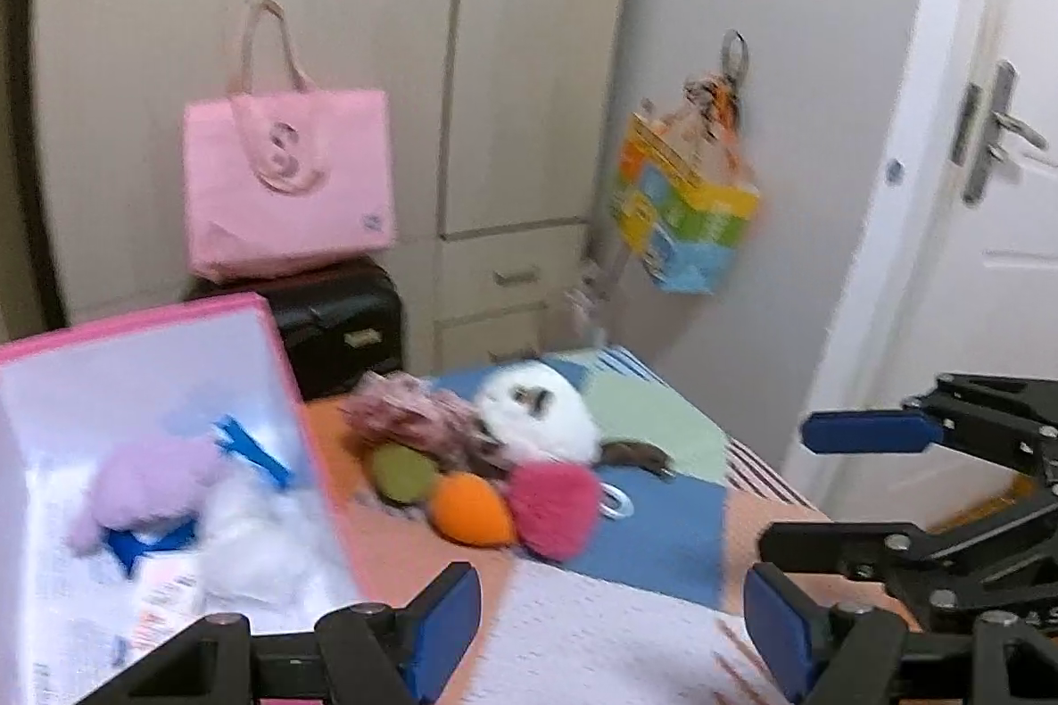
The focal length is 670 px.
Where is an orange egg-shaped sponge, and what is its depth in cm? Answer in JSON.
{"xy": [466, 508], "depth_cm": 37.9}
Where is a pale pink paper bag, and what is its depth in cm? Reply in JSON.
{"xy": [287, 173], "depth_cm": 84.2}
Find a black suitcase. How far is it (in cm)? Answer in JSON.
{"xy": [337, 319], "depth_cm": 90.5}
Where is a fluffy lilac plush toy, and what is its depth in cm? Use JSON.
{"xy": [153, 479], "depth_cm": 30.2}
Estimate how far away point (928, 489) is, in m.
1.323
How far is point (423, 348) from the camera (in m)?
1.299
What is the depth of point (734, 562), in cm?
41.4
